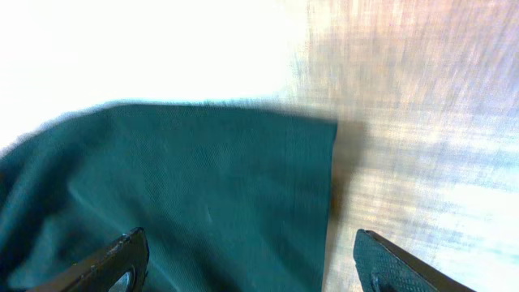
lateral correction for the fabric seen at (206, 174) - left
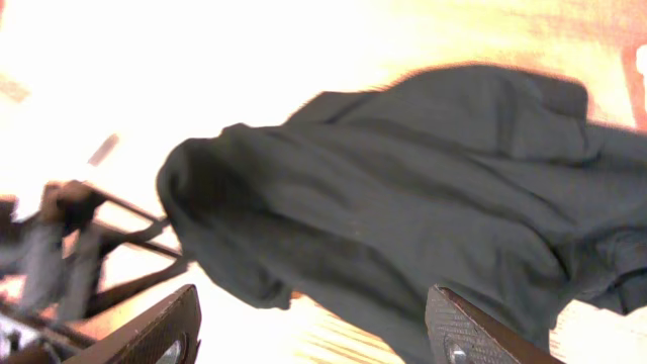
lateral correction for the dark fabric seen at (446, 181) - right
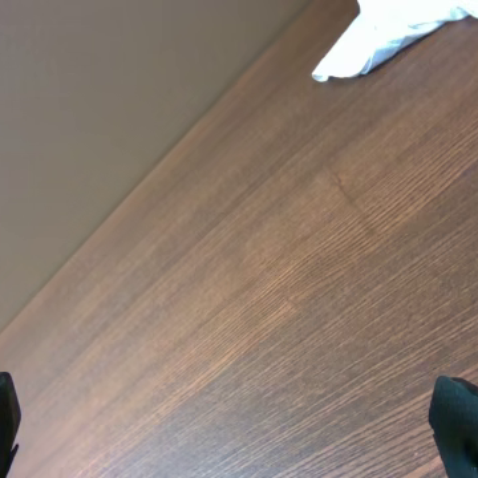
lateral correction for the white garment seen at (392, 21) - right
